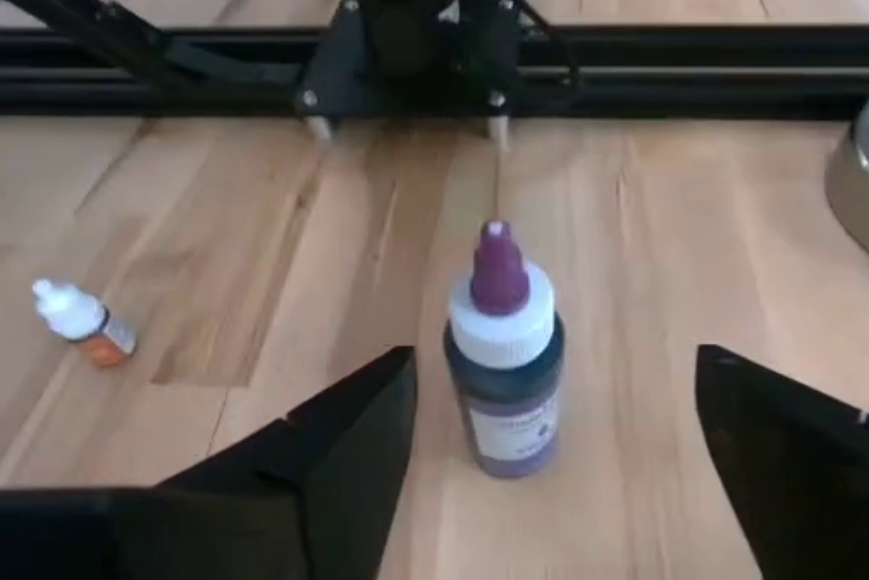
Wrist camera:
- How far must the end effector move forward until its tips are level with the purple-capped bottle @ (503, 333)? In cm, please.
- Approx. 3.0 cm.
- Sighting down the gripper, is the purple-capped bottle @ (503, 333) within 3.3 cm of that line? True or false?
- True.
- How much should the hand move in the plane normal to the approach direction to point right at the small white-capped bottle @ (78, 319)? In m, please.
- The sideways and vertical offset from the gripper's axis to the small white-capped bottle @ (78, 319) is 0.181 m left and 0.039 m down.
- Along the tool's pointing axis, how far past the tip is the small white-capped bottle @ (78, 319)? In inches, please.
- About 4.0 in.
